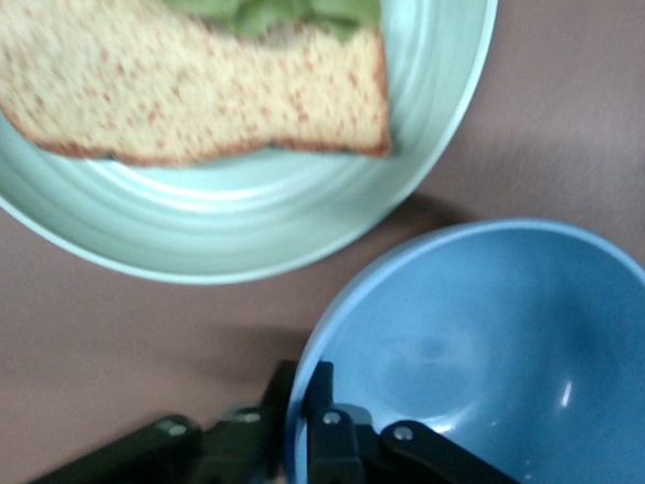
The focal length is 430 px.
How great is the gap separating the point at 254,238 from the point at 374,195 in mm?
49

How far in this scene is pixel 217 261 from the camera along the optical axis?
0.163m

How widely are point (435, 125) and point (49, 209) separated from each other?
144 mm

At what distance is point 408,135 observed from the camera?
155 millimetres

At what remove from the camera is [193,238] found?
6.62 inches

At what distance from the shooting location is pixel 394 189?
150mm

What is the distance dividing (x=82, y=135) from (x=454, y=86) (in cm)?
13.0

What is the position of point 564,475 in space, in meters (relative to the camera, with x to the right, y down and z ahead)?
(0.093, 0.089, 0.161)

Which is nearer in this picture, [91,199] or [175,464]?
[175,464]

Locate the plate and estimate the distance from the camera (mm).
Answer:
(305, 219), 164 mm

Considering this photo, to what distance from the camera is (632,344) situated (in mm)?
147

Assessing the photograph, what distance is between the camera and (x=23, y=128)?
0.493 feet

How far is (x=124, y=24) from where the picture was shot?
0.140 meters

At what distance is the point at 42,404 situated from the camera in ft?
0.662

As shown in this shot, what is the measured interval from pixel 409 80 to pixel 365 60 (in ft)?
0.075

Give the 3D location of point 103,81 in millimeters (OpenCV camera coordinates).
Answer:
(-74, -55, 145)

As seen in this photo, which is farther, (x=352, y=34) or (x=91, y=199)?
(x=91, y=199)

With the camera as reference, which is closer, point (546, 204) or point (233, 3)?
point (233, 3)
